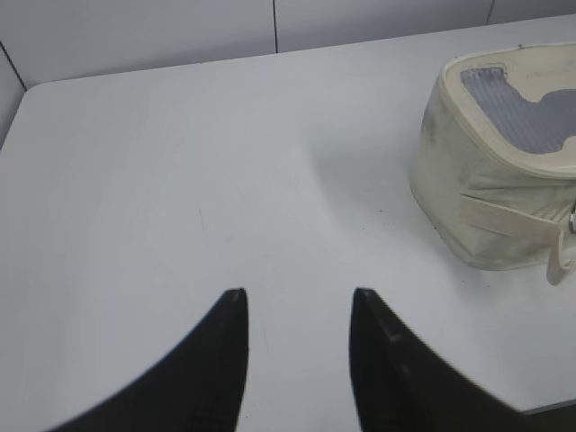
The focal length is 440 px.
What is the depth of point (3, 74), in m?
0.63
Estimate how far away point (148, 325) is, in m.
0.40
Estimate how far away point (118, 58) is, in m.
0.68
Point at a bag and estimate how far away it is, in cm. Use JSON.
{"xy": [490, 172], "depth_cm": 34.7}
